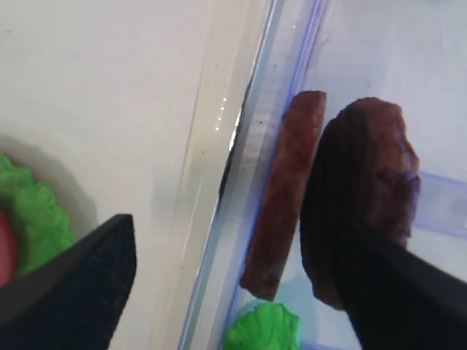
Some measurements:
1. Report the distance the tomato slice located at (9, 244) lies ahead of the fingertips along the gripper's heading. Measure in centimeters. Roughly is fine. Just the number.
5
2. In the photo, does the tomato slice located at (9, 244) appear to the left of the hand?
yes
